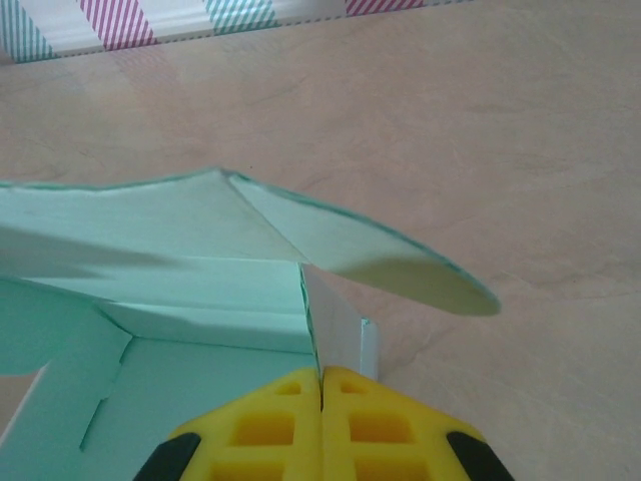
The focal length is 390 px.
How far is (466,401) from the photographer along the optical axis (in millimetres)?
179

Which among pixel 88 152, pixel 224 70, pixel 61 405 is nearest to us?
pixel 61 405

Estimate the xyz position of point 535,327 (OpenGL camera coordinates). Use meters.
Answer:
(0.108, -0.042, -0.193)

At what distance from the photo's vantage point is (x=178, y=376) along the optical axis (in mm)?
213

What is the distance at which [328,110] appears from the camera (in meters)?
0.339

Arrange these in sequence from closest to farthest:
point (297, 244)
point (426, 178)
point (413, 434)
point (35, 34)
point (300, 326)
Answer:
1. point (413, 434)
2. point (297, 244)
3. point (300, 326)
4. point (426, 178)
5. point (35, 34)

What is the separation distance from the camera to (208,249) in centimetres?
9.7

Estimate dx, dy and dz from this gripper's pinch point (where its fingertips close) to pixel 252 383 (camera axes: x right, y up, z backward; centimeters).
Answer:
(-3.4, -3.9, -11.2)

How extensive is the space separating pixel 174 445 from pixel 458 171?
0.249 metres

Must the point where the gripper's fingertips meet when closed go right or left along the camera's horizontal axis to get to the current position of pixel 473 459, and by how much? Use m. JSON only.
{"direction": "right", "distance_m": 0.021}

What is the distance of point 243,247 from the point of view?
9.3cm

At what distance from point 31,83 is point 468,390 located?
0.625m

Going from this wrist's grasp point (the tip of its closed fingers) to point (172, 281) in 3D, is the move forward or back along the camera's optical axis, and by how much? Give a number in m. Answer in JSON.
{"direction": "forward", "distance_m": 0.036}

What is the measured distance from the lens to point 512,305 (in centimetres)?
20.2

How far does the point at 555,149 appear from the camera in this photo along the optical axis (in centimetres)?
25.9

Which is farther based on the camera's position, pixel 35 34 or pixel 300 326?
pixel 35 34

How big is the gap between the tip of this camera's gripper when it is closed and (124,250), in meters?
0.062

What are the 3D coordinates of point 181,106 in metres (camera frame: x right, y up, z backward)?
(-0.135, 0.136, -0.394)

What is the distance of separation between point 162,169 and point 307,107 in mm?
137

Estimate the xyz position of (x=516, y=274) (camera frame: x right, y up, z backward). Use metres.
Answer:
(0.108, -0.017, -0.212)

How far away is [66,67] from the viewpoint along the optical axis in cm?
52.4

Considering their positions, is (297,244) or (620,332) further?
(620,332)

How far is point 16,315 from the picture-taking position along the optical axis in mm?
153

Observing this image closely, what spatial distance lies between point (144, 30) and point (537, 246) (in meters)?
0.547

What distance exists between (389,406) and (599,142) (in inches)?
10.57

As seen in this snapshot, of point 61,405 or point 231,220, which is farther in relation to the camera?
point 61,405

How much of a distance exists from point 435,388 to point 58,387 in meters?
0.177
